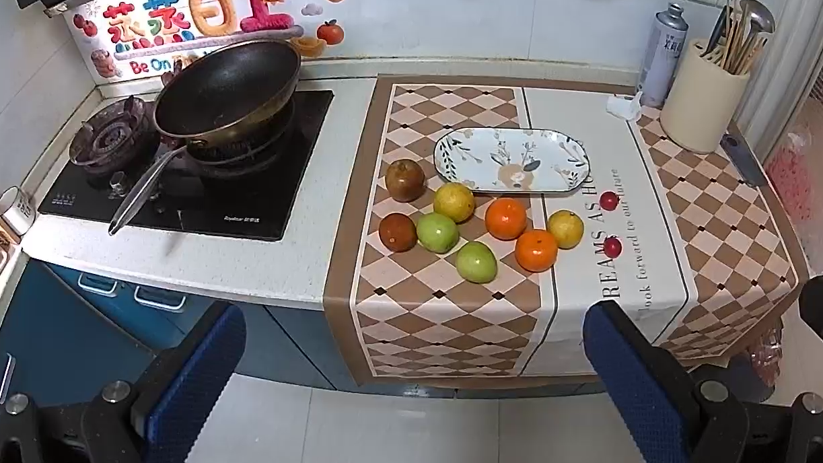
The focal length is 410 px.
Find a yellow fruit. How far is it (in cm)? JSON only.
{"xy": [455, 199], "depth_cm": 61.4}
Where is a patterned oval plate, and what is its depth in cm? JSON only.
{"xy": [488, 159], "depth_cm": 73.3}
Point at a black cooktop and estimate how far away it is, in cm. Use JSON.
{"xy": [227, 202], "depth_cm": 69.5}
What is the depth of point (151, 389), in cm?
6.9
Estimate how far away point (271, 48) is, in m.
0.791
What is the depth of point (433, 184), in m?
0.711
